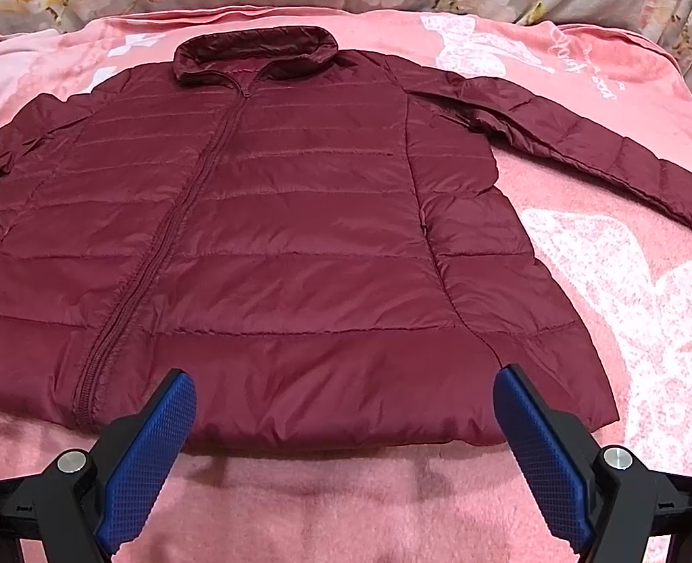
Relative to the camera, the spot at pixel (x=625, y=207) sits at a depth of 0.323 metres.
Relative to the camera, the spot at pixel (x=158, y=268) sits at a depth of 0.235 metres.
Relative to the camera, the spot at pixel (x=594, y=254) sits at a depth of 0.282 metres.
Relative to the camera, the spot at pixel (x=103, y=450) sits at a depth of 0.074 metres.
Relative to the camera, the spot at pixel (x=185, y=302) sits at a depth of 0.210 metres.
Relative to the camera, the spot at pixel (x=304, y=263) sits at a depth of 0.236 metres.
